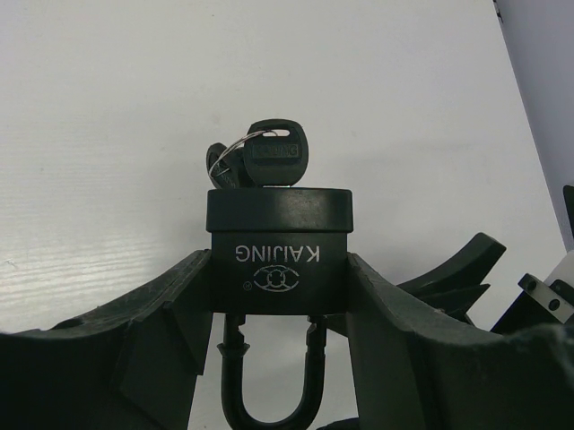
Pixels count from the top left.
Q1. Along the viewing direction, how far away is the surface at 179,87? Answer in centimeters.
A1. 30.8 centimeters.

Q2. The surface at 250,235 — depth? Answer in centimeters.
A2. 12.9 centimeters.

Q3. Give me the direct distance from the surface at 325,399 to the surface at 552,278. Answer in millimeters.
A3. 209 millimeters.

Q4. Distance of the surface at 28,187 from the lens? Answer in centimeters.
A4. 24.4 centimeters.

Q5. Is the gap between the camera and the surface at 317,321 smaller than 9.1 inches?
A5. Yes.

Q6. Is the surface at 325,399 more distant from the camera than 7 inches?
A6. Yes.

